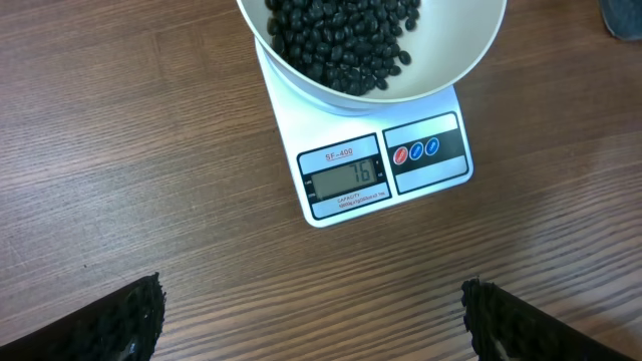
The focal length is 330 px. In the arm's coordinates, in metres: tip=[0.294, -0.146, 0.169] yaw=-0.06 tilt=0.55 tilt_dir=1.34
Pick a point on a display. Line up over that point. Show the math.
Display: at (345, 181)
Where the gripper would land: (297, 239)
Offset right in the image ≈ 0.037 m
Offset up in the image ≈ 0.048 m
Image right, in the arm's axes = (cos(yaw), sin(yaw)) = (cos(-0.06), sin(-0.06)) = (0.998, -0.060)
Image up, in the arm's axes = (-sin(yaw), cos(yaw)) = (0.060, 0.998)
Move = offset right * image right + offset up * image up = 0.037 * (0.998, -0.060) + 0.048 * (0.060, 0.998) = (0.040, 0.046) m
Target = tip + move = (0.294, -0.146) + (0.040, 0.046) = (0.334, -0.100) m
Length of the move = sqrt(0.040^2 + 0.046^2) = 0.061 m
Lined up already (within 0.02 m)? 0.061 >= 0.02, so no
